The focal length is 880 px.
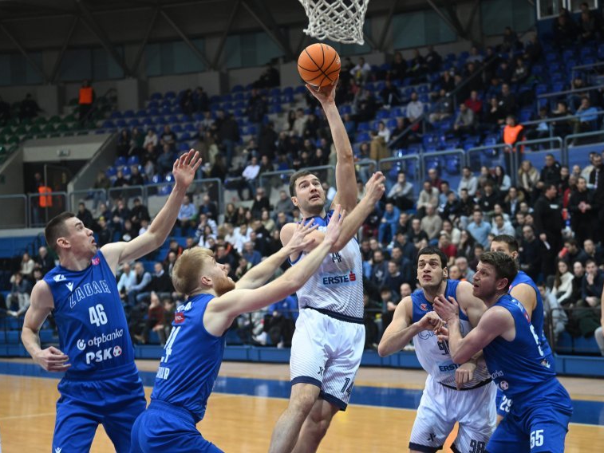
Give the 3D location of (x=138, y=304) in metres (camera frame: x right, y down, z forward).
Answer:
(-3.39, 1.61, 18.35)

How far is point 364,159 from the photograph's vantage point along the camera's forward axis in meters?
18.2

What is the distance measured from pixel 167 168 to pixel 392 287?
440 inches

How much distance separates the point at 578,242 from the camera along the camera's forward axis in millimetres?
14373

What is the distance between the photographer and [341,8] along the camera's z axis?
1017 cm

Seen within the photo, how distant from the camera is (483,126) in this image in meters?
19.7

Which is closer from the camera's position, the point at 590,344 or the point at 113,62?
the point at 590,344

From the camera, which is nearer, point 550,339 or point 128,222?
point 550,339

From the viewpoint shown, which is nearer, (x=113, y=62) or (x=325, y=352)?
(x=325, y=352)

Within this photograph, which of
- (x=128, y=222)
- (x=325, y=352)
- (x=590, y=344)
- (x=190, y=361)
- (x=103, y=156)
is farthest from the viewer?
(x=103, y=156)

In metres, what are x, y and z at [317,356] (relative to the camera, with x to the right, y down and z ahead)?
(0.11, 0.88, 5.98)

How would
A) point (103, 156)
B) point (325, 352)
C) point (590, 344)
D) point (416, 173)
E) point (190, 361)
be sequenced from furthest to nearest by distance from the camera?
point (103, 156) > point (416, 173) > point (590, 344) > point (325, 352) > point (190, 361)

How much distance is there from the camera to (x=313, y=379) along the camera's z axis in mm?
5910

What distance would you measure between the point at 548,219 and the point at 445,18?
13138 millimetres

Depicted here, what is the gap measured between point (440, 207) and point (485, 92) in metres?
5.82

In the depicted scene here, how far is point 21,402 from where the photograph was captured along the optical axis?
13400 millimetres

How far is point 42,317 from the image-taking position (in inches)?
229

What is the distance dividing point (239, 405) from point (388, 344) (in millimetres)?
6446

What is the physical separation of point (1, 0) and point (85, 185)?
21.2 feet

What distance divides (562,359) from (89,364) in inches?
368

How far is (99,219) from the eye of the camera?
857 inches

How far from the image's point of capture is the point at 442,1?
26.3 metres

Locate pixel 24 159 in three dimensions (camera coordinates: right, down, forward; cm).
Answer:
(-936, -227, 2985)
